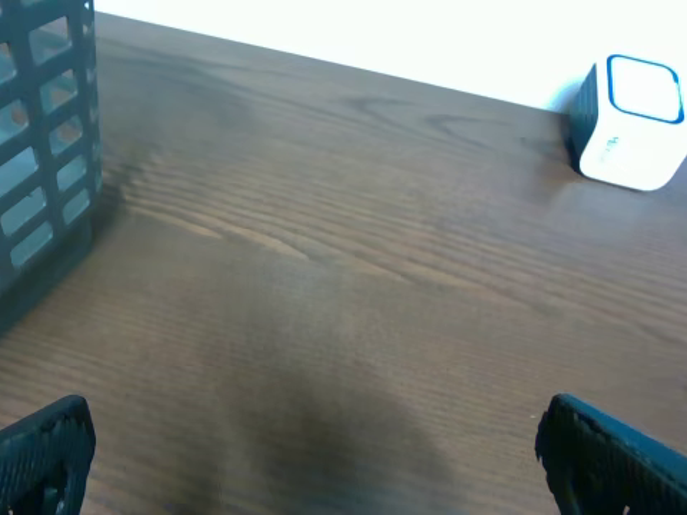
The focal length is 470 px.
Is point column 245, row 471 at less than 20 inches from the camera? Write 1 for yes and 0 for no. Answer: 1
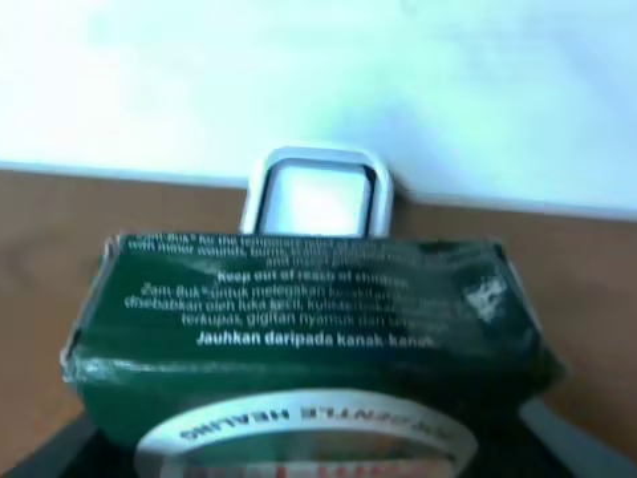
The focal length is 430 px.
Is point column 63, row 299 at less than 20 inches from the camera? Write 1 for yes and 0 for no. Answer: 1
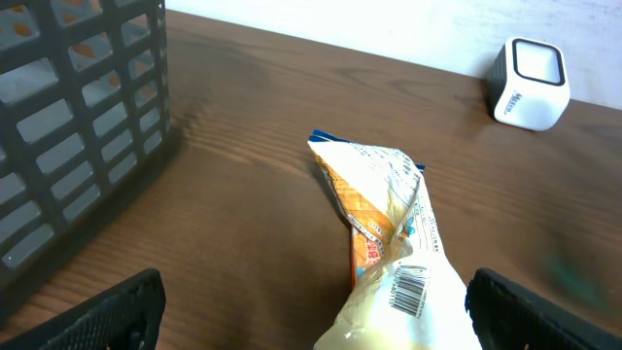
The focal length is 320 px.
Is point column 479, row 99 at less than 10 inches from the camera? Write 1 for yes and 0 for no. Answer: 0
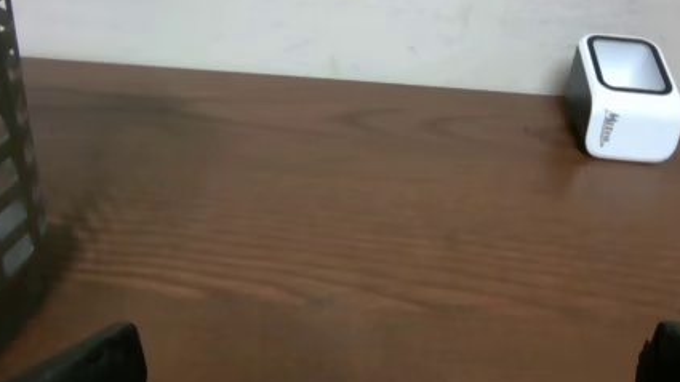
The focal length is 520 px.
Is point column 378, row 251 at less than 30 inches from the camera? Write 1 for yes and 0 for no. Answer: 1
